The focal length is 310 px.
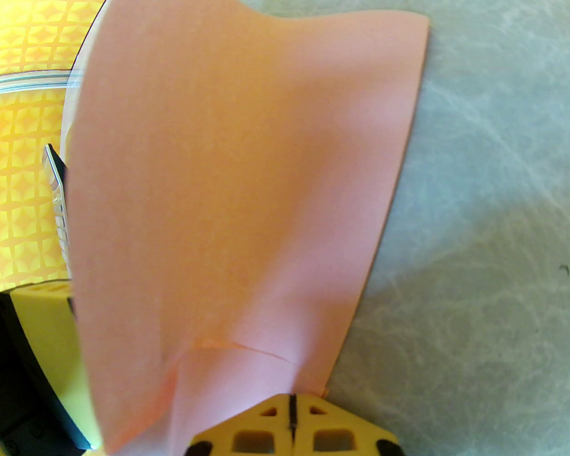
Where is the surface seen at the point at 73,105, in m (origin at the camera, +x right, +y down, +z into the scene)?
(-0.326, -0.196, 0.344)

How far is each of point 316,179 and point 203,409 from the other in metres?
0.097

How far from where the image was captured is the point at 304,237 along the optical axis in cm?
7.4

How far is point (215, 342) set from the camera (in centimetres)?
9.0

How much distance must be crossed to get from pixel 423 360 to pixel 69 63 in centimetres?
75.6

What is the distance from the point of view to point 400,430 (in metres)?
0.064

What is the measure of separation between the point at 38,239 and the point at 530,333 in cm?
72.2

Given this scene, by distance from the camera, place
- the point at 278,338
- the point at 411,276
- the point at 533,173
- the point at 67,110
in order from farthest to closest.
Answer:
1. the point at 67,110
2. the point at 278,338
3. the point at 411,276
4. the point at 533,173

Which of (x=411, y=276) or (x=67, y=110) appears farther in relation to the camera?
(x=67, y=110)

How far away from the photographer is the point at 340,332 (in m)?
0.074

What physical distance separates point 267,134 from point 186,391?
0.097 m

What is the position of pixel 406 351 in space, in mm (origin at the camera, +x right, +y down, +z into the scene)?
(29, 29, 63)

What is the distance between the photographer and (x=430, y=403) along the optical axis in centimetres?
5.8

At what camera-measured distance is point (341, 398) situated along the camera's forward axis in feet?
0.251

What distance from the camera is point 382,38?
5.6cm

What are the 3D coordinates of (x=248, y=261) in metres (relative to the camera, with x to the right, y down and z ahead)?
(-0.010, 0.009, 0.081)

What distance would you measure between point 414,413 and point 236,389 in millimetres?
61

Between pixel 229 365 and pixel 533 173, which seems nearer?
pixel 533 173

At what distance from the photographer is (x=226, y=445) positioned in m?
0.055

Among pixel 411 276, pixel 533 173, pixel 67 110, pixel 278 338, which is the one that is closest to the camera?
pixel 533 173

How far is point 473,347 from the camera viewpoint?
5.2cm

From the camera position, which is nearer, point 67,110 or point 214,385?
point 214,385
